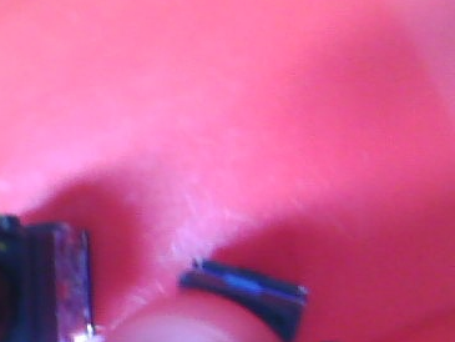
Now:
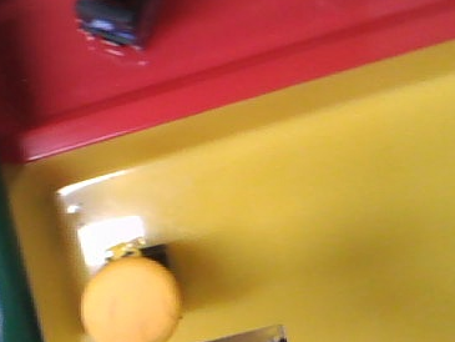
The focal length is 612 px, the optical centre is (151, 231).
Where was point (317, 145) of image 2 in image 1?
out of view
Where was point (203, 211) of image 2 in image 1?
out of view
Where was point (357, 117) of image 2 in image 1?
out of view
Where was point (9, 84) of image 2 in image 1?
out of view
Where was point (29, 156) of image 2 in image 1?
out of view
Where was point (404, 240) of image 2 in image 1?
out of view
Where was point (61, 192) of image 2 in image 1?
out of view
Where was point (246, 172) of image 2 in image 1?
out of view
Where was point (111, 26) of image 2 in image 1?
out of view
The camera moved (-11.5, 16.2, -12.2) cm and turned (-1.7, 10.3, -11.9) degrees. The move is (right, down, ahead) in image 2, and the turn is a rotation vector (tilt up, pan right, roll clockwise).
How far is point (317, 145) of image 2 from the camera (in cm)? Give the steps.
Same point in image 1: out of view, so can't triangulate
Depth ≈ 29.8 cm
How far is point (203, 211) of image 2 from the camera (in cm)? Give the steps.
Same point in image 1: out of view, so can't triangulate
Depth ≈ 30.2 cm
